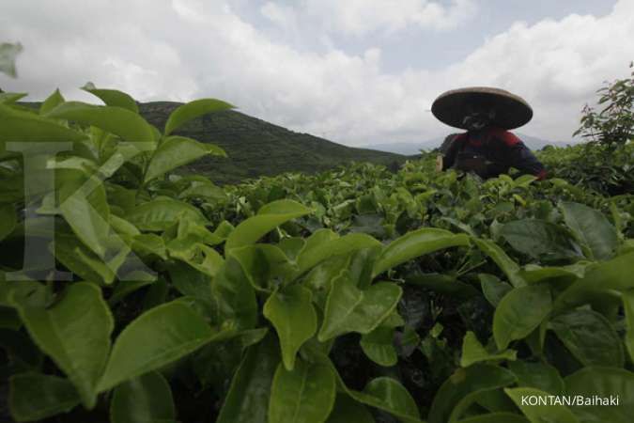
Prompt: Would the worker wearing hat at (x=485, y=132) go between two walls 3 ft apart? Answer yes or no.
Response: yes

Prompt: From this vantage point, how far off is the conical straw hat at (x=484, y=100) (feet)?
Response: 8.2 ft, roughly.

Prompt: Please give distance of the worker wearing hat at (x=485, y=132) from the conical straw hat at (x=484, y=100). Use feet.
Response: My estimate is 0.6 ft.

